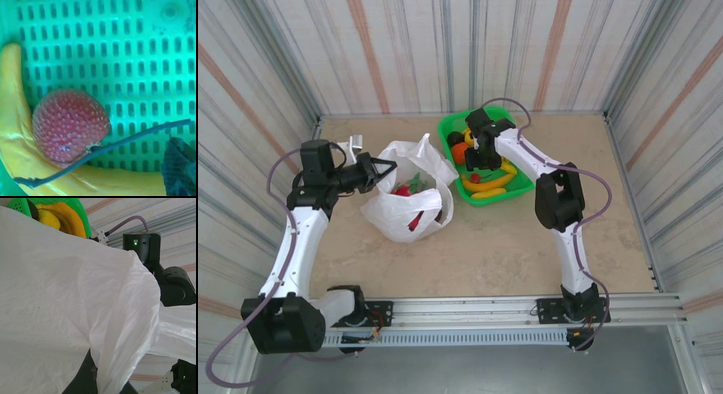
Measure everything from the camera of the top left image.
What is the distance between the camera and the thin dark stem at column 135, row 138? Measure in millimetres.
The thin dark stem at column 135, row 138 sits 156 mm from the camera.

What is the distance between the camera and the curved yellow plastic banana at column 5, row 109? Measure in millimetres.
The curved yellow plastic banana at column 5, row 109 sits 149 mm from the camera.

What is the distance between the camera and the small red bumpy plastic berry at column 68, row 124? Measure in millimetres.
The small red bumpy plastic berry at column 68, row 124 sits 138 mm from the camera.

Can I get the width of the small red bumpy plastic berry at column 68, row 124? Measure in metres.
A grasp on the small red bumpy plastic berry at column 68, row 124 requires a jaw opening of about 0.038 m.

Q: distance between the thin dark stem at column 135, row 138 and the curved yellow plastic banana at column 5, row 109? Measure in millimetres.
From the thin dark stem at column 135, row 138 to the curved yellow plastic banana at column 5, row 109 it is 74 mm.

